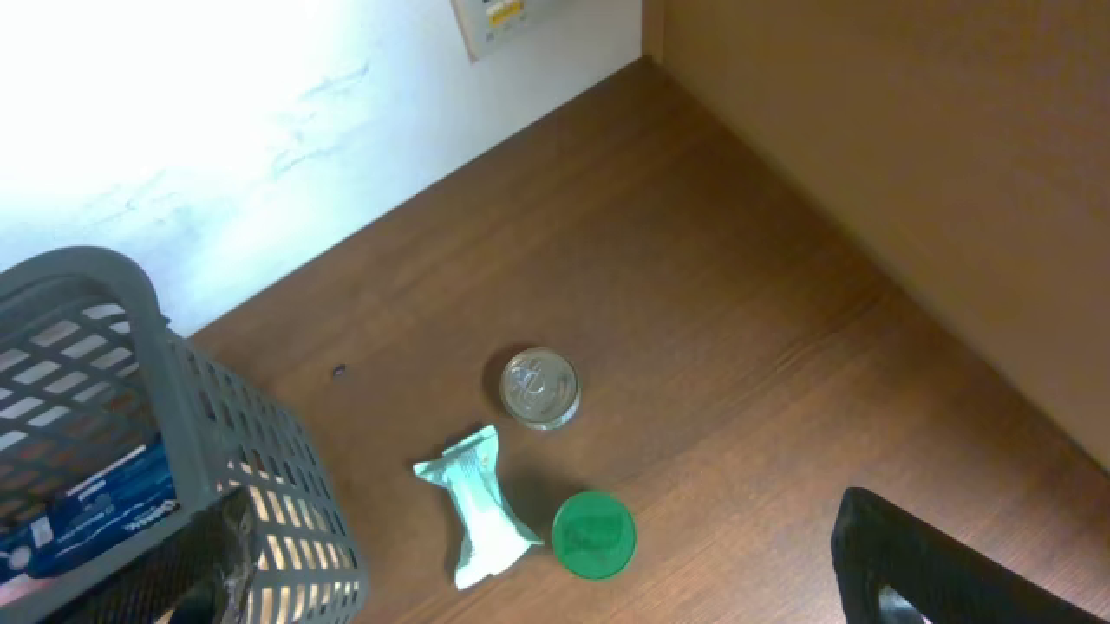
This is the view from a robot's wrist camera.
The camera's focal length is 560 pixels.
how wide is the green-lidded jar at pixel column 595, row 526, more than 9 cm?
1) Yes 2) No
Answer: 2
